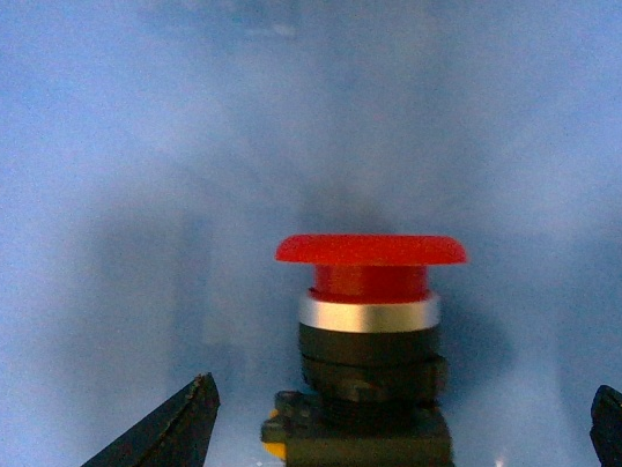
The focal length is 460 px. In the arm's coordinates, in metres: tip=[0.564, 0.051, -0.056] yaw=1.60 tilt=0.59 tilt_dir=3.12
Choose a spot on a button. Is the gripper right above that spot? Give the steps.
Button: pixel (370, 383)
Going straight down, the gripper lands at: (395, 381)
Error right in the picture ≈ -0.006 m
Error up in the picture ≈ 0.001 m
Picture right, in the arm's axes = (cos(yaw), sin(yaw)) = (cos(1.60), sin(1.60)) = (-0.029, 1.000)
Picture up, in the arm's axes = (-sin(yaw), cos(yaw)) = (-1.000, -0.029)
Move = error right × picture right + error up × picture up = -0.006 × (-0.029, 1.000) + 0.001 × (-1.000, -0.029) = (-0.001, -0.006) m
Target = tip + move = (0.564, 0.051) + (-0.001, -0.006) = (0.563, 0.045) m
Distance to move = √((-0.001)² + (-0.006)²) = 0.006 m
Lined up (within 0.02 m)? 0.006 < 0.02, so yes
